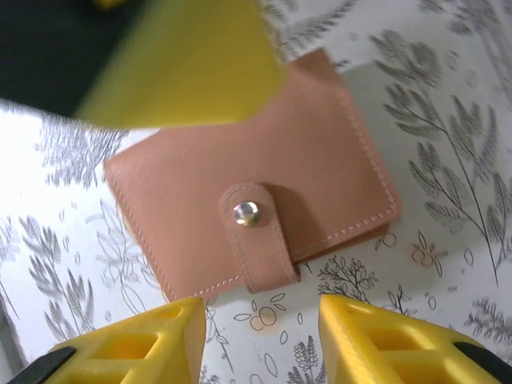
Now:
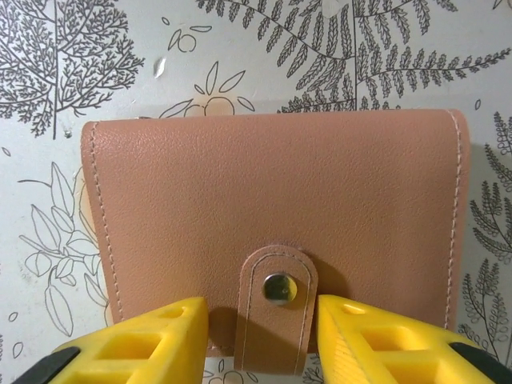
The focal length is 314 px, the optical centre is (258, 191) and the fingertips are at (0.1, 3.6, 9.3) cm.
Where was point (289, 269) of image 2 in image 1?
[247, 197]
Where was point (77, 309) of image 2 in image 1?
[144, 296]
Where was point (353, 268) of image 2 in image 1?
[293, 182]
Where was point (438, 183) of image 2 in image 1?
[330, 102]
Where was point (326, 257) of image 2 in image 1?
[271, 181]
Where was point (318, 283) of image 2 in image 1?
[274, 201]
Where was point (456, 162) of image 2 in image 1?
[334, 85]
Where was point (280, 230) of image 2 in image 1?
[235, 174]
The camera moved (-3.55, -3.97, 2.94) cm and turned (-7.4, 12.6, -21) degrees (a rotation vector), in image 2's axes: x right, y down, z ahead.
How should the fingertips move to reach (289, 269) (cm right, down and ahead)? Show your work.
Match in image 1: (247, 197)
Lens distortion: small
Corrected for the turn = (247, 197) rotated by (7.4, -12.6, 21) degrees = (183, 139)
Parallax in y = 139 − 269 = -130 px
Pixels from centre = 139 − 191 = -52 px
Depth = (focal length × move down − pixels from centre × move ahead) / parallax = (314 × (-3.97) − (-52) × 2.94) / (-130) = (-1246.58 − (-152.88)) / (-130) = -1093.7 / (-130) = 8.4 cm
Right of the camera = (x − centre x) × depth / focal length = (289 − 258) × 8.4 / 314 = 0.8 cm
Down from the camera = (y − centre y) × depth / focal length = (269 − 191) × 8.4 / 314 = 2.1 cm
Offset = (right, down, depth) − fingertips = (0.8, 2.1, 8.4) − (0.1, 3.6, 9.3) = (0.7, -1.5, -0.9) cm
Would the fingertips close on that exact spot? maybe
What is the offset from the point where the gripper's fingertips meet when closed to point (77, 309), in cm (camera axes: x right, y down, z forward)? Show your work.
Match in image 1: (144, 296)
Lens distortion: small
Corrected for the turn = (144, 296) rotated by (7.4, -12.6, 21) degrees = (36, 198)
Parallax in y = 198 − 309 = -111 px
Pixels from centre = 198 − 191 = 7 px
Depth = (focal length × move down − pixels from centre × move ahead) / parallax = (314 × (-3.97) − 7 × 2.94) / (-111) = (-1246.58 − 20.58) / (-111) = -1267.16 / (-111) = 11.4 cm
Right of the camera = (x − centre x) × depth / focal length = (77 − 258) × 11.4 / 314 = -6.6 cm
Down from the camera = (y − centre y) × depth / focal length = (309 − 191) × 11.4 / 314 = 4.3 cm
Offset = (right, down, depth) − fingertips = (-6.6, 4.3, 11.4) − (0.1, 3.6, 9.3) = (-6.7, 0.7, 2.1) cm
Would the fingertips close on that exact spot? no
